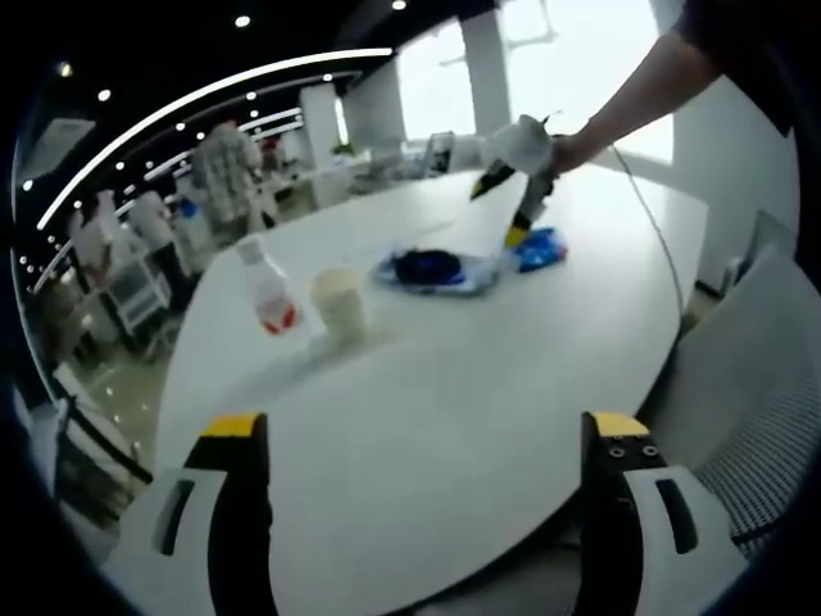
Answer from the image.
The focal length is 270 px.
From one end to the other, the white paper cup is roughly 9.8 cm.
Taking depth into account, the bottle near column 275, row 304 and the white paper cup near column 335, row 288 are 7.8 cm apart.
